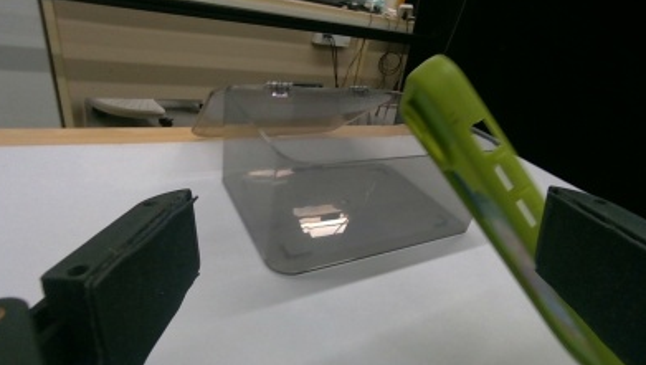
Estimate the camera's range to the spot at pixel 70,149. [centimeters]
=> Roughly 38 centimeters from the viewpoint.
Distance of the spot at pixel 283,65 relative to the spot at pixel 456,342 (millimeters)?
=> 1441 millimeters
